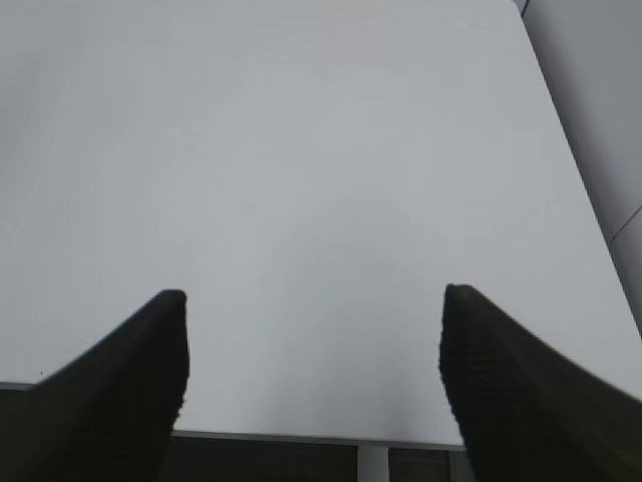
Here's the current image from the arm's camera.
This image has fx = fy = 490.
[request] Is the point at (139, 39) nearer the camera than the point at (97, 282), or is it the reverse?
[reply] point at (97, 282)
[request] Is the point at (258, 380) nearer the camera than the point at (312, 209), or is it the reverse?
[reply] point at (258, 380)
[request] Is the point at (600, 133) nearer the camera than the point at (240, 228), or is it the reverse?
[reply] point at (240, 228)
[request] the depth at the point at (378, 159)? Use centimetres. Number only.
[reply] 48.8
